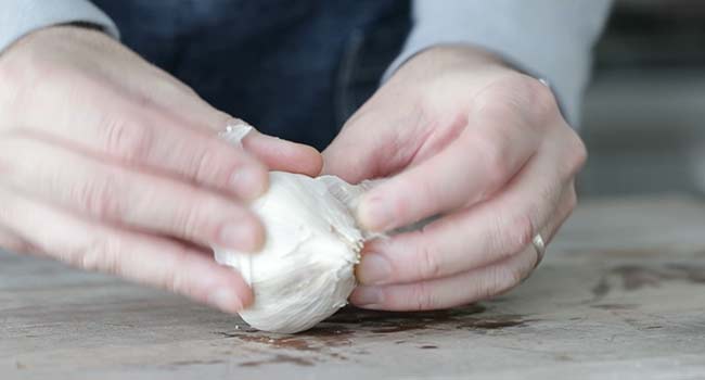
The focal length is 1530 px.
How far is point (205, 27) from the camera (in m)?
0.768
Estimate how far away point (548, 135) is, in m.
0.602
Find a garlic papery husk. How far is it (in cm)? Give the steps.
Position in the image: (300, 252)
Endpoints: (276, 331), (324, 176)
Size in pixels = sqrt((324 - 276)^2 + (331 - 176)^2) = 162 px
Actual size ≈ 5.8 cm
Depth = focal length * actual size / size in pixels = 1530 * 5.8 / 162 = 54.8 cm
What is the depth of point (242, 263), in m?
0.546
